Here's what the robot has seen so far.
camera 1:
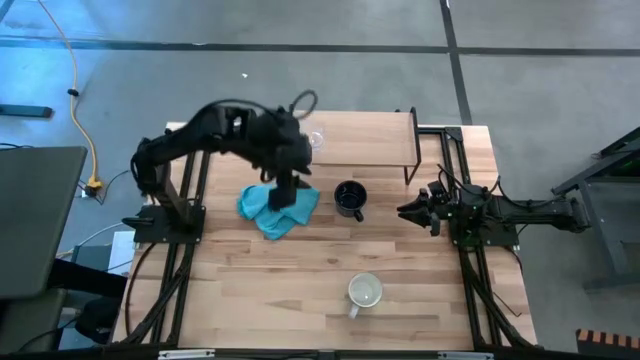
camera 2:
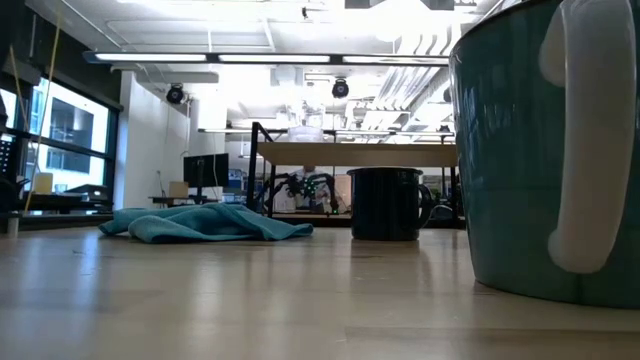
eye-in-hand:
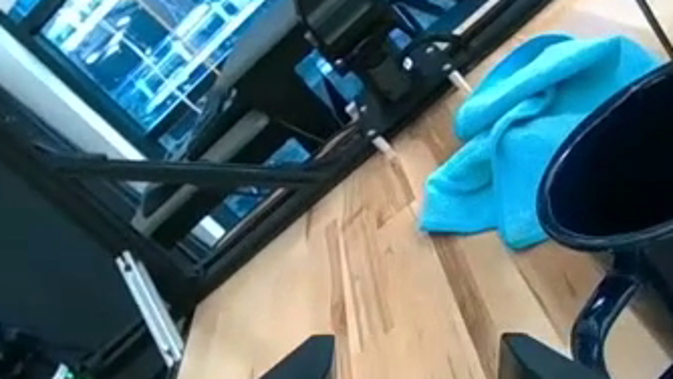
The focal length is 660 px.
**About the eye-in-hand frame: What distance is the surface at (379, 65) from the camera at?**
Depth: 72.3 cm.

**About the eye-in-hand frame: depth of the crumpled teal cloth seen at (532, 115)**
The depth is 47.6 cm.

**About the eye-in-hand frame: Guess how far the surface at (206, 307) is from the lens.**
That's 79.5 cm.

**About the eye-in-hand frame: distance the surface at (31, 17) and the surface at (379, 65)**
roughly 361.4 cm

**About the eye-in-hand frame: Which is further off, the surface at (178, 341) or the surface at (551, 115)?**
The surface at (178, 341) is farther.

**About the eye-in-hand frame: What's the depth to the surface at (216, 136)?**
Estimated at 123.2 cm.

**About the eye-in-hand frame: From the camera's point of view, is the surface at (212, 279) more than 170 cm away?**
No

